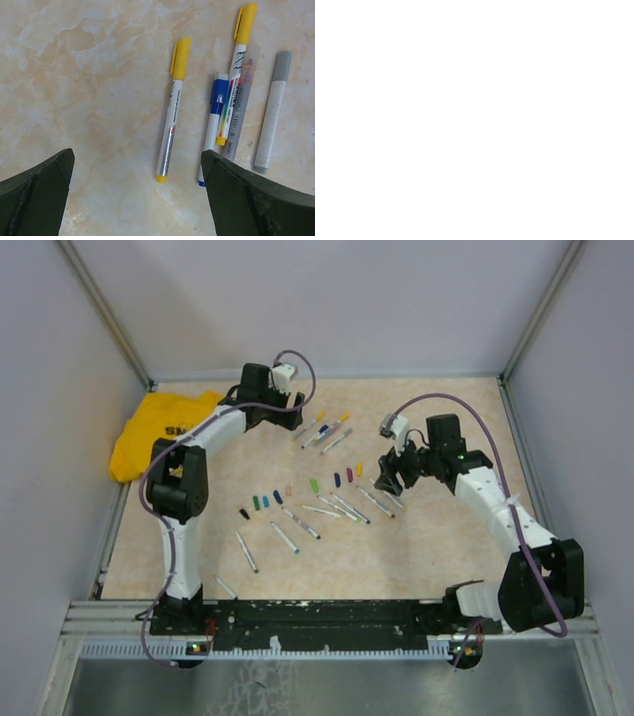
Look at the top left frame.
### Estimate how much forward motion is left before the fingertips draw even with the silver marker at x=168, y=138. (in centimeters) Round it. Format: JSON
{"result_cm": 5}

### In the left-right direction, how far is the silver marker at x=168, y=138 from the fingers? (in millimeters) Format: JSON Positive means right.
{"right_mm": 29}

